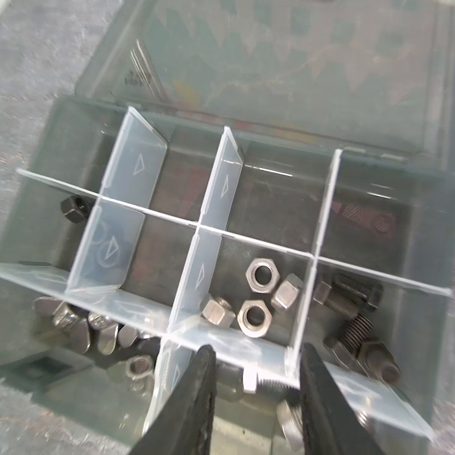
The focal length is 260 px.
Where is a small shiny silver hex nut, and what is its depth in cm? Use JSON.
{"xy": [219, 313], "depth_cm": 17.9}
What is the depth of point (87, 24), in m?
0.280
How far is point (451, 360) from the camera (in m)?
0.178
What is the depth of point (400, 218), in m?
0.197
